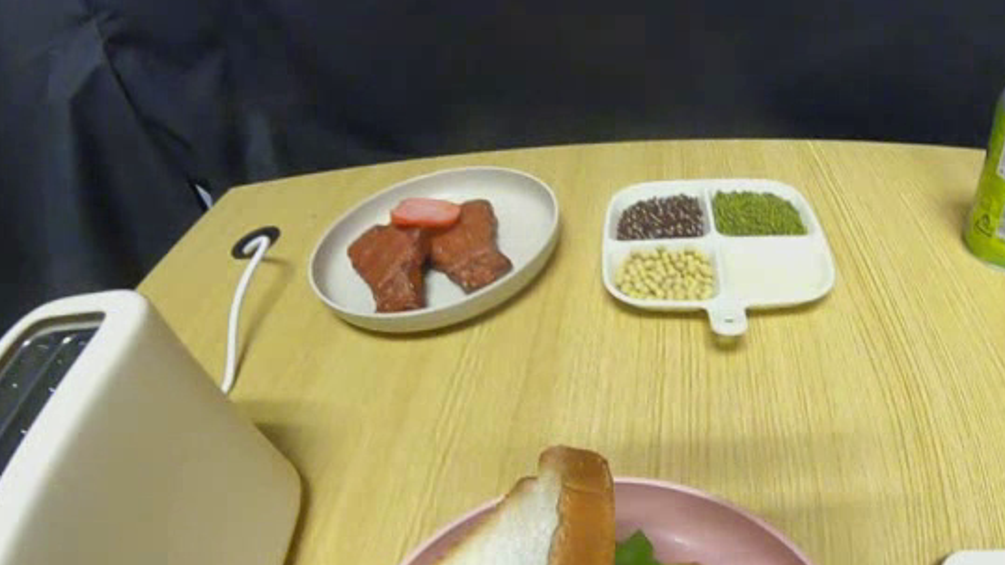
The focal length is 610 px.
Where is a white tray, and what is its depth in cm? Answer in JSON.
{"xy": [774, 269], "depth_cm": 39.2}
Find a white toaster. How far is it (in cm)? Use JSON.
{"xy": [96, 511], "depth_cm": 15.8}
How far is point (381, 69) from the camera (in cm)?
66.7
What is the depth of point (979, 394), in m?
0.305
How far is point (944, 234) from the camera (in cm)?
42.4
